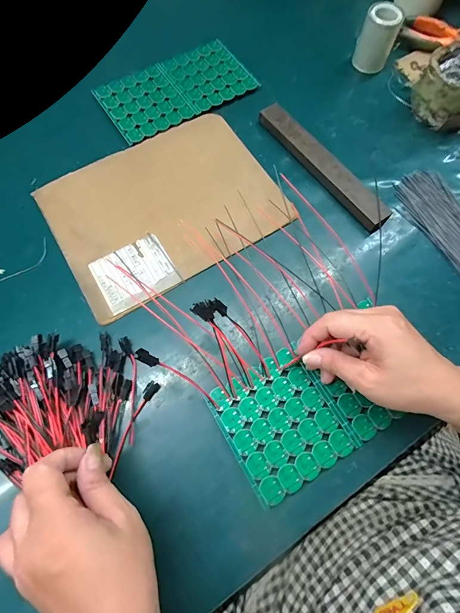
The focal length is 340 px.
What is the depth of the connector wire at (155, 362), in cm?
28.1
